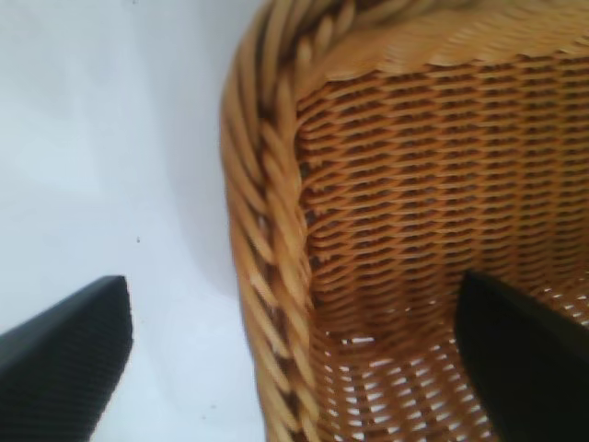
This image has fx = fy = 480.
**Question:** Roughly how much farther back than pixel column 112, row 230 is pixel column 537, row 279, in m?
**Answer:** 0.060

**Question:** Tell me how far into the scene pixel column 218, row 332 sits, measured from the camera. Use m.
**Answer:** 0.214

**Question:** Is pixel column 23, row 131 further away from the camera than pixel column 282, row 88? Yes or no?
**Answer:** yes

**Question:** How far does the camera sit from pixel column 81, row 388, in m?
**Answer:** 0.099

